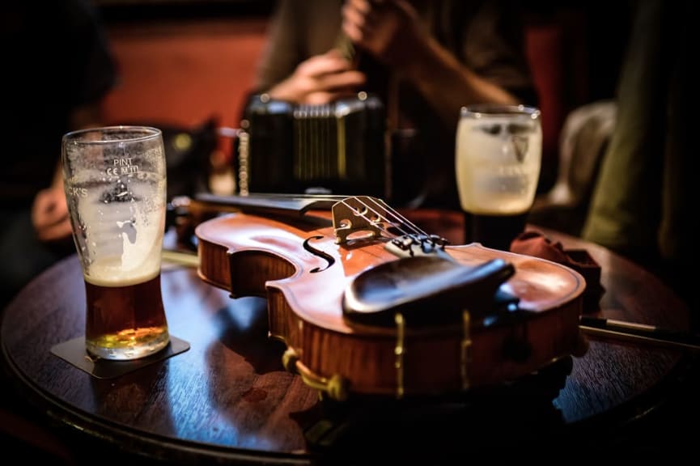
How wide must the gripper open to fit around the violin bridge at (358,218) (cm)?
4.2
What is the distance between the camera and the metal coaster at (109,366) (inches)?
29.3
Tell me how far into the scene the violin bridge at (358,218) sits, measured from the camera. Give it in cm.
78.2
